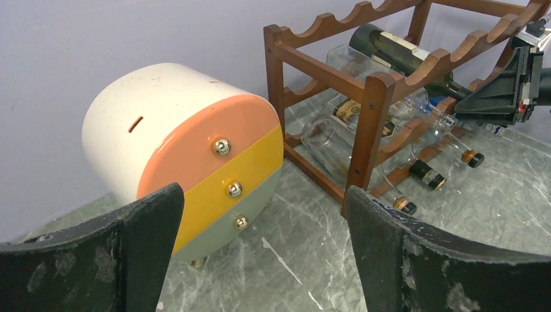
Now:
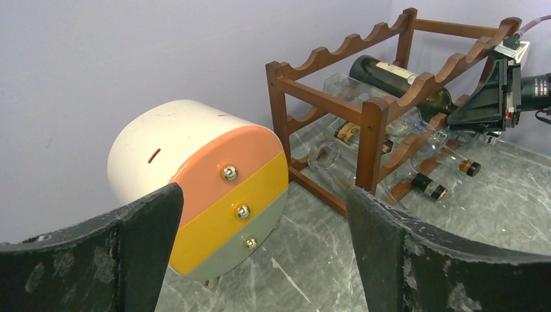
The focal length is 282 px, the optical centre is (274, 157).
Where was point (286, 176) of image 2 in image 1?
[281, 153]
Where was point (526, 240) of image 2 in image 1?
[520, 226]
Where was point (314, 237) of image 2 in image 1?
[307, 217]
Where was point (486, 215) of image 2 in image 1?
[482, 199]
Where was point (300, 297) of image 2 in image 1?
[291, 278]
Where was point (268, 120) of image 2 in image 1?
[263, 91]
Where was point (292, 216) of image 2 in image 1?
[284, 195]
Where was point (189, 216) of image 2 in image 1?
hidden
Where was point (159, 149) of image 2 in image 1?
[141, 117]
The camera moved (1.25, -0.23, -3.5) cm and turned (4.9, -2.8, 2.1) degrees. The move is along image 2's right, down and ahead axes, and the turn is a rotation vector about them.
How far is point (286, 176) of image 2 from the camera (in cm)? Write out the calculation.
Match in image 1: (281, 153)
Lens distortion: small
Without the rotation = (281, 153) rotated by (-4.9, 2.8, -2.1) degrees = (295, 177)
Parallax in x = 295 − 286 = 9 px, too small to triangulate
Depth by eye ≈ 47.1 cm
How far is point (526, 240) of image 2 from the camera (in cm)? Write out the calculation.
Match in image 1: (520, 226)
Lens distortion: small
Without the rotation = (520, 226) rotated by (-4.9, 2.8, -2.1) degrees = (555, 246)
Parallax in x = 555 − 526 = 29 px
Pixels from centre = 555 − 274 = 281 px
Depth = (focal length × move right − pixels from centre × move ahead) ÷ parallax = (282 × 1.25 − 281 × (-3.5)) ÷ 29 = (352.5 − (-983.5)) ÷ 29 = 1336 ÷ 29 = 46.1 cm
